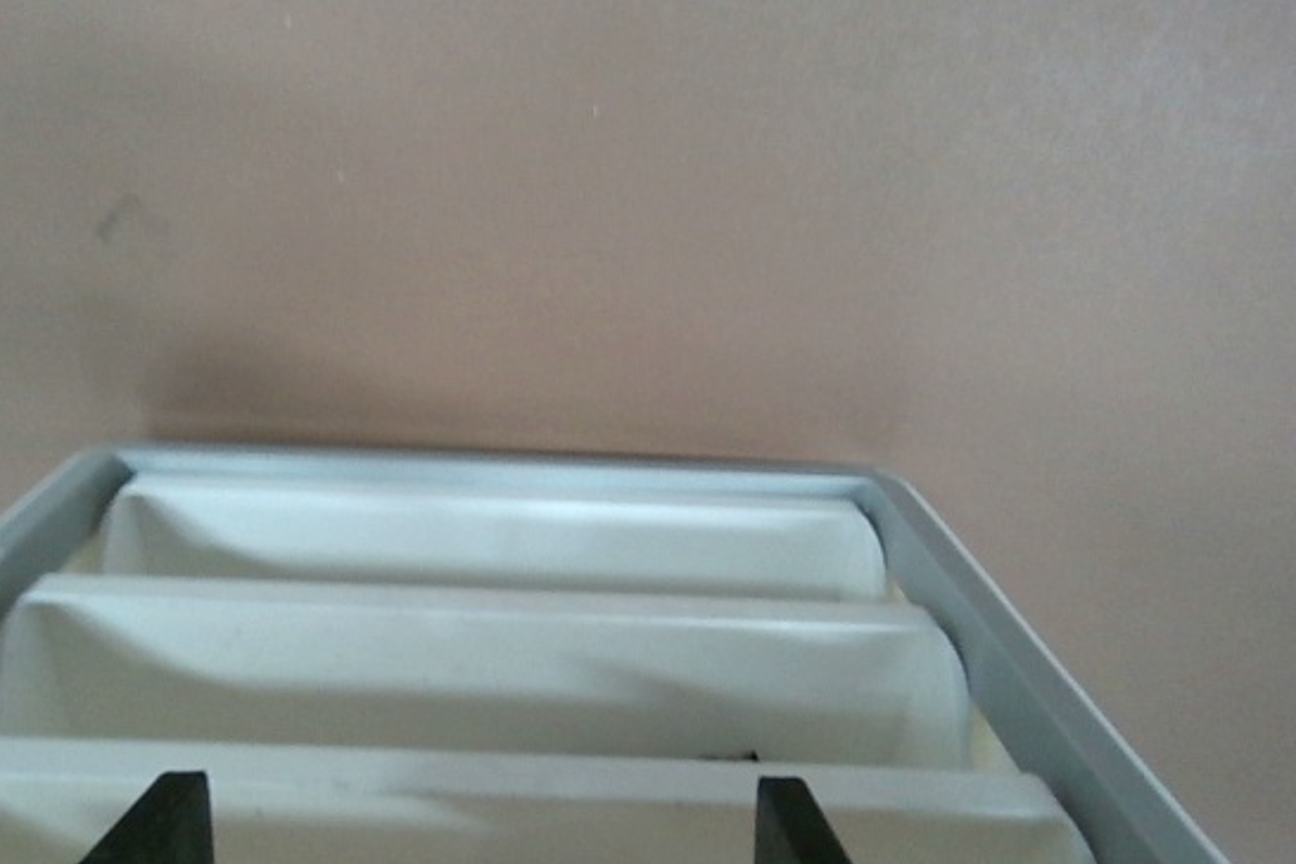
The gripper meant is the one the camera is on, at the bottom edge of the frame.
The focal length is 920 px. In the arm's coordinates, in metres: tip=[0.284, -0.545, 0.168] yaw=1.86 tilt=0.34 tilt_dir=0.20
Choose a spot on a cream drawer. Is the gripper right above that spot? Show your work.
Cream drawer: at (468, 853)
Where the gripper would land: (525, 465)
Gap right in the picture ≈ -0.007 m
Gap up in the picture ≈ -0.028 m
Picture right, in the arm's axes = (cos(yaw), sin(yaw)) = (cos(1.86), sin(1.86)) = (-0.285, 0.958)
Picture up, in the arm's axes = (-sin(yaw), cos(yaw)) = (-0.958, -0.285)
Move = gap right × picture right + gap up × picture up = -0.007 × (-0.285, 0.958) + (-0.028) × (-0.958, -0.285) = (0.029, 0.001) m
New position = tip + move = (0.284, -0.545) + (0.029, 0.001) = (0.313, -0.544) m
Length of the move = √(0.029² + 0.001²) = 0.029 m
Lined up (within 0.02 m)? 0.029 ≥ 0.02, so no
